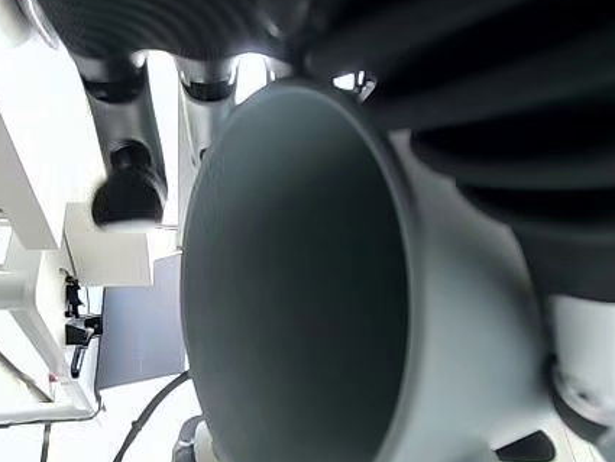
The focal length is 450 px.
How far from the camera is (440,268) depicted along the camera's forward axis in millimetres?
67

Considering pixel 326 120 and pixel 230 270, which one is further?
pixel 230 270

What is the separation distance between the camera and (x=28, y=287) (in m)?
0.591

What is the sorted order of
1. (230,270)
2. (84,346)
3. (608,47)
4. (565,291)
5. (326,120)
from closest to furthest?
(608,47), (565,291), (326,120), (230,270), (84,346)

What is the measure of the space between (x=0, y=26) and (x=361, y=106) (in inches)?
15.26

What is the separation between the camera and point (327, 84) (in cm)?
7.3

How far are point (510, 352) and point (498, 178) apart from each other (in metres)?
0.032

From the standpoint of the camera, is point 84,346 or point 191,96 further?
point 84,346

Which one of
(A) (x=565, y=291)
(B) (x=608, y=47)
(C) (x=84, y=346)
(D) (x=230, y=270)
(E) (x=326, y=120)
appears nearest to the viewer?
(B) (x=608, y=47)

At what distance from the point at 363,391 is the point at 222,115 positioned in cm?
8.7

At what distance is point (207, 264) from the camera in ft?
0.388

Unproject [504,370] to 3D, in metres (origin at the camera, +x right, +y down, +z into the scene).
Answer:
(0.033, 0.023, 0.075)

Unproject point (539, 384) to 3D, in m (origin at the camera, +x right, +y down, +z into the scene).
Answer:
(0.041, 0.027, 0.080)

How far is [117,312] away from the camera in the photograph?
1.075 meters

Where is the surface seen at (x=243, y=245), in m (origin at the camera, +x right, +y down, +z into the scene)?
(-0.017, 0.004, 0.119)

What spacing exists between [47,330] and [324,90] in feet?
2.336

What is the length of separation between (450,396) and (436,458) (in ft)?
0.043

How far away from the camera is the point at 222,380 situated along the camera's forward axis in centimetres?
11.1

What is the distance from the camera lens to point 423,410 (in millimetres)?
68

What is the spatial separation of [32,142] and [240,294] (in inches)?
15.24

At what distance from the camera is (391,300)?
12.8 centimetres

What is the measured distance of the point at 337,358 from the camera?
0.120 meters

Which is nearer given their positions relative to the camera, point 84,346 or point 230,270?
point 230,270
